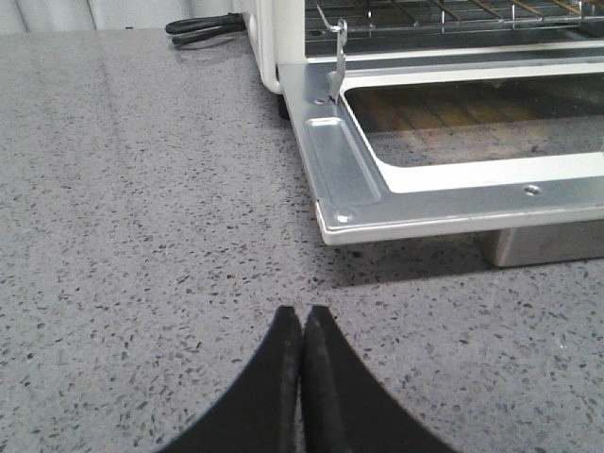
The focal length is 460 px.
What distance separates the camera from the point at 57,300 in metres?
0.192

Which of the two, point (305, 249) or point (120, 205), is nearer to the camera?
point (305, 249)

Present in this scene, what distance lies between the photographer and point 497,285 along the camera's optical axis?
7.44 inches

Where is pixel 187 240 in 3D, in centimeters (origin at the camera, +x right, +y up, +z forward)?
(-5.4, -1.5, 22.0)

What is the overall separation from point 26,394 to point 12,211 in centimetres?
12.4

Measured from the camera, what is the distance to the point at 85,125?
33.6 cm

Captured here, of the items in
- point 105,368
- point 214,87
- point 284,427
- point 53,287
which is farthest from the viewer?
point 214,87

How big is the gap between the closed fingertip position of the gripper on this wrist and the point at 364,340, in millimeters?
60

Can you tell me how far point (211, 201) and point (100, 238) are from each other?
5.7cm

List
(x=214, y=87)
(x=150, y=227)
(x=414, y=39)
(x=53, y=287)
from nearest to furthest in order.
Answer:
1. (x=53, y=287)
2. (x=150, y=227)
3. (x=414, y=39)
4. (x=214, y=87)

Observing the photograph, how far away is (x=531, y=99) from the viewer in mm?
336

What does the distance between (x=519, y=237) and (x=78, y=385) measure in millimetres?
171

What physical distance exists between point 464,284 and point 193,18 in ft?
1.485

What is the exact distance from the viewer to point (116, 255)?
8.40 inches

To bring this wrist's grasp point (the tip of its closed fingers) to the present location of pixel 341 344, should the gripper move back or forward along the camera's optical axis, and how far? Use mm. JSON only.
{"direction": "back", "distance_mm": 25}

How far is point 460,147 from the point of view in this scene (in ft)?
0.931

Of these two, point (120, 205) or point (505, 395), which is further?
point (120, 205)

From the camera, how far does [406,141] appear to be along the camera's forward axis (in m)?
0.294

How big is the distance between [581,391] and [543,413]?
17mm

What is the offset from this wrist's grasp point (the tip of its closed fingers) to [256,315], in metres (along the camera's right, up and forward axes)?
(-0.018, -0.009, 0.065)

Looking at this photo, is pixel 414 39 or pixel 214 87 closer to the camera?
pixel 414 39

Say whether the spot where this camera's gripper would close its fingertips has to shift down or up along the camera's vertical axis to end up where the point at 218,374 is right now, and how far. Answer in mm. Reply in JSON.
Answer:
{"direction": "down", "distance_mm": 24}

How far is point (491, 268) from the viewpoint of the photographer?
19.7cm

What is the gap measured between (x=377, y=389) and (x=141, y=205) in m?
0.198

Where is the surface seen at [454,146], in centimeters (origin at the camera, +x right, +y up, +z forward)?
(9.3, 3.7, 28.5)

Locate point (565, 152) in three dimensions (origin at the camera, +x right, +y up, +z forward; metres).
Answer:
(0.153, 0.032, 0.272)

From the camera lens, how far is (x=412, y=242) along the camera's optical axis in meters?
0.213
